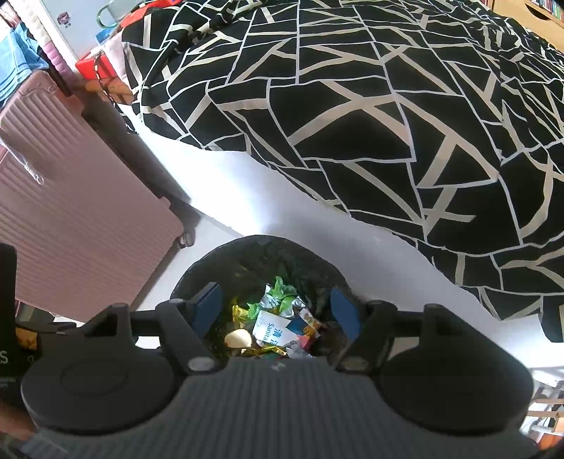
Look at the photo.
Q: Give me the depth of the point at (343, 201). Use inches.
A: Estimated at 10.5 in.
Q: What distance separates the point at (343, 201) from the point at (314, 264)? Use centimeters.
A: I get 16.4 cm.
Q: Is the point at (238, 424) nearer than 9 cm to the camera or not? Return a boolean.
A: true
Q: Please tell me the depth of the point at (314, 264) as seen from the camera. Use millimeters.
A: Looks like 406 mm.
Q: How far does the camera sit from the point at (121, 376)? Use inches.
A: Its depth is about 1.8 in.
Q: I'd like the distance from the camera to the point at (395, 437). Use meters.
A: Roughly 0.033 m from the viewpoint.
